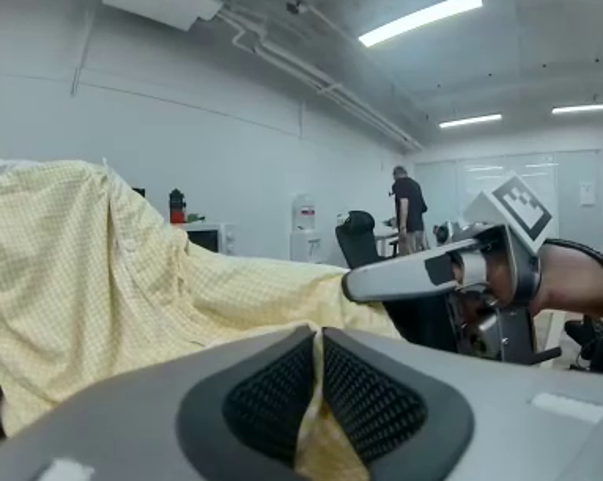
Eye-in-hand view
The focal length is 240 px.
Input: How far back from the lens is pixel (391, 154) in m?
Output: 5.19 metres
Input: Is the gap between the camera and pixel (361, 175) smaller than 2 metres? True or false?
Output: false
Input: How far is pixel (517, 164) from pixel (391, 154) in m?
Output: 2.90 metres
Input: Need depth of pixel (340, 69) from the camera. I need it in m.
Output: 3.15 metres
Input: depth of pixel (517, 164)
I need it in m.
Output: 3.80 metres
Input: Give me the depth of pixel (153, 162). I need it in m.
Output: 1.93 metres
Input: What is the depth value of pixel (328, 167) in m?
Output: 3.59 metres
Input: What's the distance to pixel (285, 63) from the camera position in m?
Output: 2.25 metres
